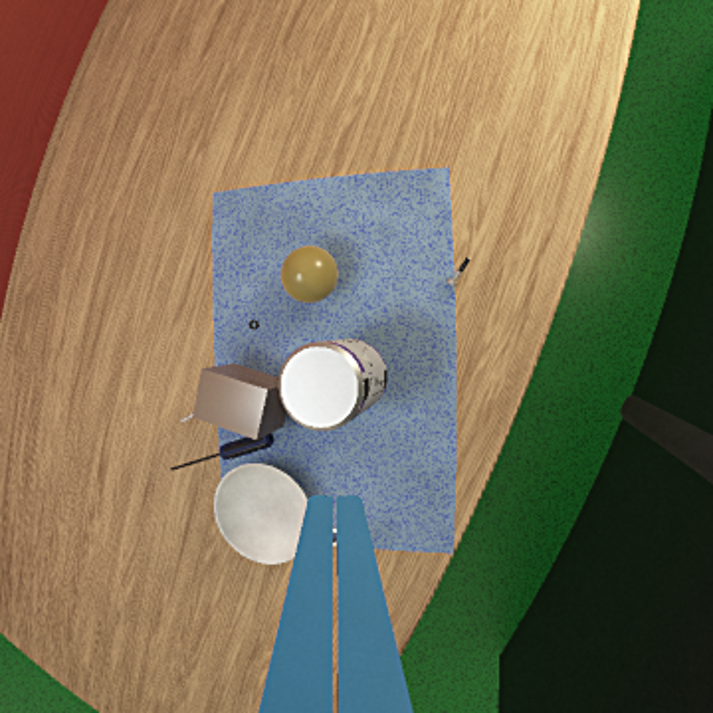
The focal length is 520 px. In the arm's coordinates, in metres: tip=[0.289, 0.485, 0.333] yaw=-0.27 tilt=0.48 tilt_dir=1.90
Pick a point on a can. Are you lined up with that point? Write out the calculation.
Can: at (331, 383)
Spot straight below the gripper: (450, 369)
Gap right in the image ≈ -0.087 m
Gap up in the image ≈ -0.003 m
Image right, in the arm's axes = (cos(yaw), sin(yaw)) = (cos(-0.27), sin(-0.27)) = (0.964, -0.267)
Image up, in the arm's axes = (-sin(yaw), cos(yaw)) = (0.267, 0.964)
Move = gap right · image right + gap up · image up = -0.087 · (0.964, -0.267) + (-0.003) · (0.267, 0.964) = (-0.085, 0.020) m
Target = tip + move = (0.289, 0.485) + (-0.085, 0.020) = (0.204, 0.505) m
Distance to move = √((-0.085)² + 0.020²) = 0.087 m
Lined up (within 0.02 m)? 0.087 ≥ 0.02, so no
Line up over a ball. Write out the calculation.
Ball: at (309, 274)
Spot straight below the gripper: (450, 369)
Gap right in the image ≈ -0.125 m
Gap up in the image ≈ 0.090 m
Image right, in the arm's axes = (cos(yaw), sin(yaw)) = (cos(-0.27), sin(-0.27)) = (0.964, -0.267)
Image up, in the arm's axes = (-sin(yaw), cos(yaw)) = (0.267, 0.964)
Move = gap right · image right + gap up · image up = -0.125 · (0.964, -0.267) + 0.090 · (0.267, 0.964) = (-0.096, 0.120) m
Target = tip + move = (0.289, 0.485) + (-0.096, 0.120) = (0.193, 0.605) m
Distance to move = √((-0.096)² + 0.120²) = 0.154 m
Lined up before moving (within 0.02 m)? 0.154 ≥ 0.02, so no
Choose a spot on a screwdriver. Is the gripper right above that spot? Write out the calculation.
Screwdriver: at (236, 448)
Spot straight below the gripper: (450, 369)
Gap right in the image ≈ -0.222 m
Gap up in the image ≈ -0.090 m
Image right, in the arm's axes = (cos(yaw), sin(yaw)) = (cos(-0.27), sin(-0.27)) = (0.964, -0.267)
Image up, in the arm's axes = (-sin(yaw), cos(yaw)) = (0.267, 0.964)
Move = gap right · image right + gap up · image up = -0.222 · (0.964, -0.267) + (-0.090) · (0.267, 0.964) = (-0.238, -0.027) m
Target = tip + move = (0.289, 0.485) + (-0.238, -0.027) = (0.051, 0.458) m
Distance to move = √((-0.238)² + (-0.027)²) = 0.240 m
Lined up (within 0.02 m)? 0.240 ≥ 0.02, so no
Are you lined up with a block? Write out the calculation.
Block: at (240, 401)
Spot straight below the gripper: (450, 369)
Gap right in the image ≈ -0.189 m
Gap up in the image ≈ -0.029 m
Image right, in the arm's axes = (cos(yaw), sin(yaw)) = (cos(-0.27), sin(-0.27)) = (0.964, -0.267)
Image up, in the arm's axes = (-sin(yaw), cos(yaw)) = (0.267, 0.964)
Move = gap right · image right + gap up · image up = -0.189 · (0.964, -0.267) + (-0.029) · (0.267, 0.964) = (-0.190, 0.023) m
Target = tip + move = (0.289, 0.485) + (-0.190, 0.023) = (0.099, 0.508) m
Distance to move = √((-0.190)² + 0.023²) = 0.191 m
Lined up (within 0.02 m)? 0.191 ≥ 0.02, so no
